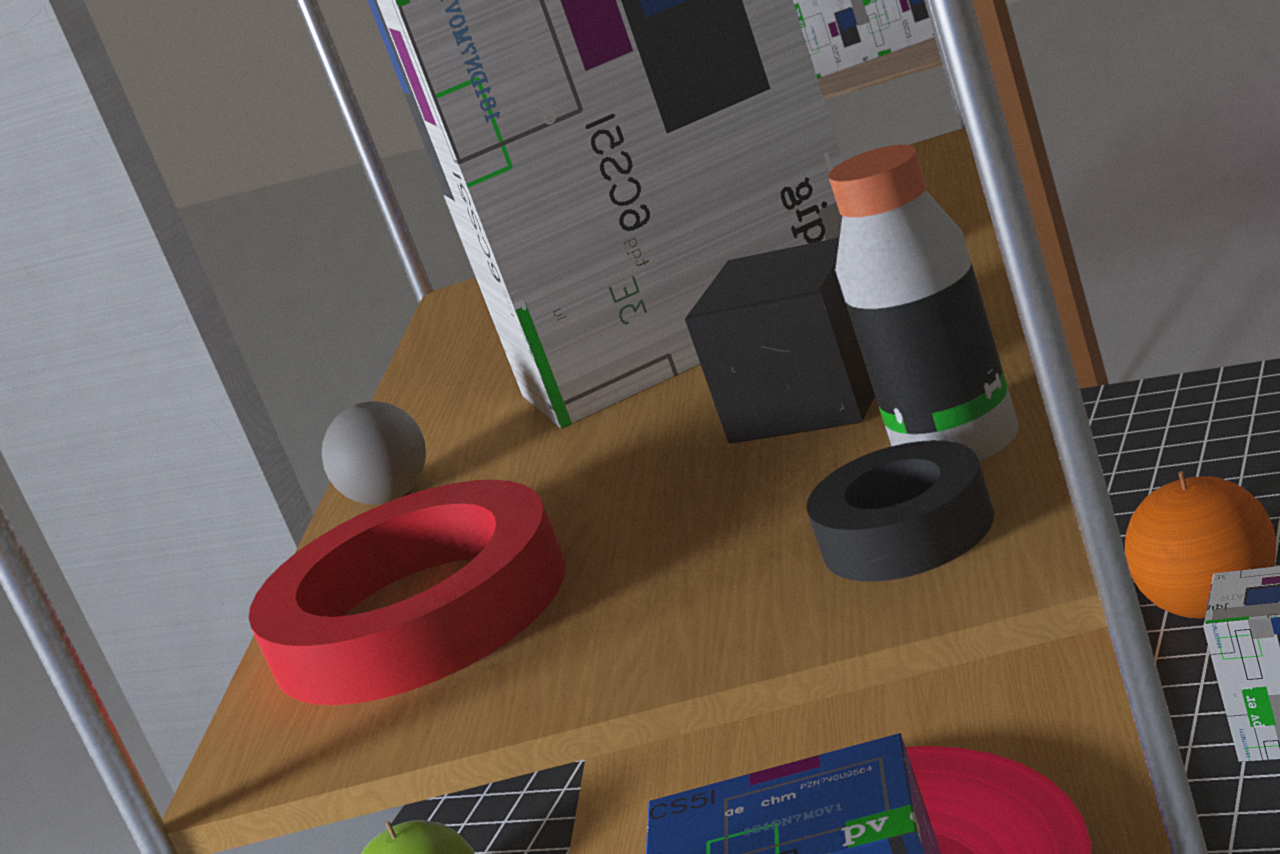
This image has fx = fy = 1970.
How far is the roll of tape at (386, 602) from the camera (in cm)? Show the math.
Physical size ≈ 10.8 cm
Endpoints: (265, 656), (552, 529)
Size in pixels = √((552 - 265)² + (656 - 529)²) = 314 px
Distance = focal length · physical size / size in pixels = 1970 · 10.8 / 314 = 67.8 cm
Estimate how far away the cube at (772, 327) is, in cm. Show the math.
Physical size ≈ 7.4 cm
Endpoints: (756, 254), (796, 432)
Size in pixels = √((796 - 756)² + (432 - 254)²) = 182 px
Distance = focal length · physical size / size in pixels = 1970 · 7.4 / 182 = 80.1 cm
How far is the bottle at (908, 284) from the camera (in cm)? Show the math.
Physical size ≈ 10.2 cm
Endpoints: (869, 151), (956, 441)
Size in pixels = √((956 - 869)² + (441 - 151)²) = 303 px
Distance = focal length · physical size / size in pixels = 1970 · 10.2 / 303 = 66.3 cm
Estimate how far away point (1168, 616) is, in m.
1.095
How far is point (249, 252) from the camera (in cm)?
551.8
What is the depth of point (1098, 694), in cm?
103.0
